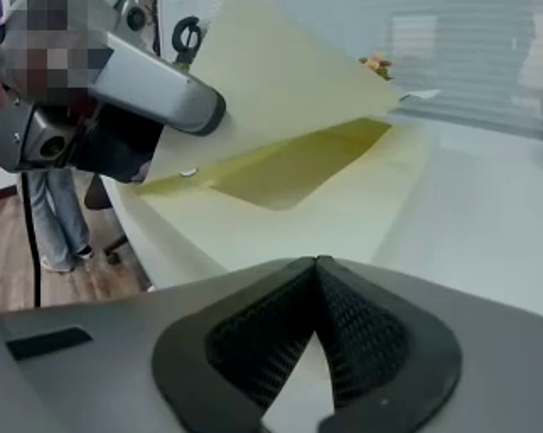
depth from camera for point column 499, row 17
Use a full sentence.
From the lens, point column 499, row 17 is about 27.2 centimetres away.

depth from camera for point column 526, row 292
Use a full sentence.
From the lens, point column 526, row 292 is about 14.3 centimetres away.

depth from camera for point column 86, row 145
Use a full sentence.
From the lens, point column 86, row 145 is about 14.0 centimetres away.

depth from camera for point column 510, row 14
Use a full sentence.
From the lens, point column 510, row 14 is about 25.4 centimetres away.

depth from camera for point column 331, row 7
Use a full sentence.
From the lens, point column 331, row 7 is about 52.9 centimetres away.

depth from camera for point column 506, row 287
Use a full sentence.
From the lens, point column 506, row 287 is about 15.3 centimetres away.

